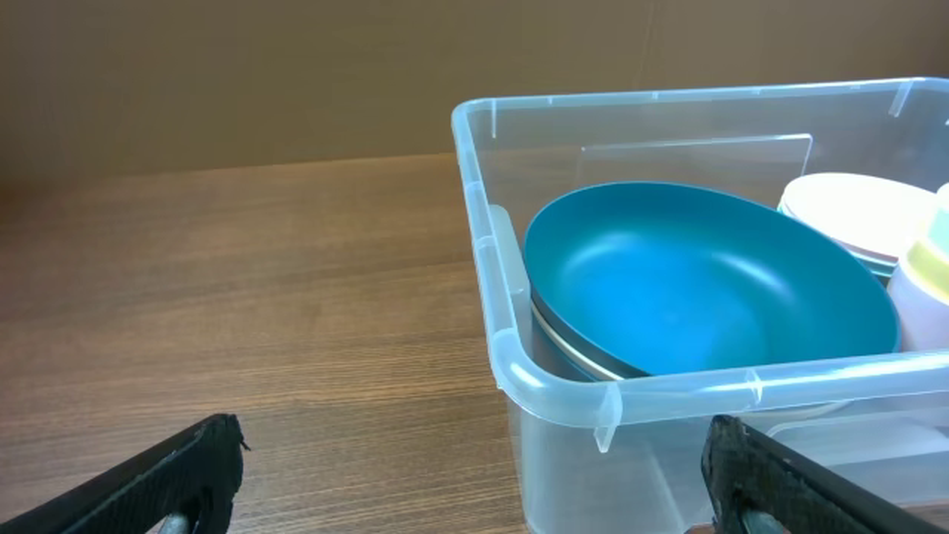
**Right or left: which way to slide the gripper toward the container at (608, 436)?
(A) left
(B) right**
(B) right

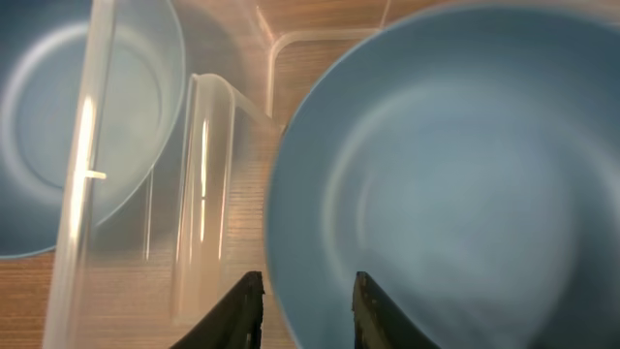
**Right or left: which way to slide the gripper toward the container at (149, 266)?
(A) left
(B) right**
(A) left

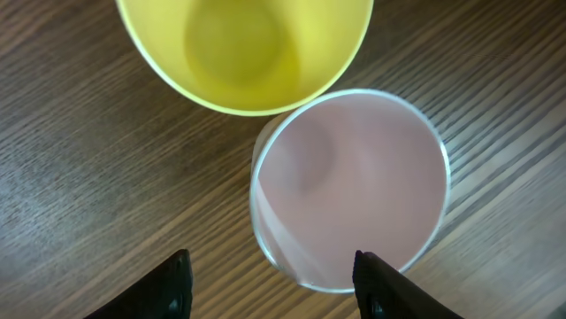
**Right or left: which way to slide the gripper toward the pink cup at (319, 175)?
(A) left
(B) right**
(B) right

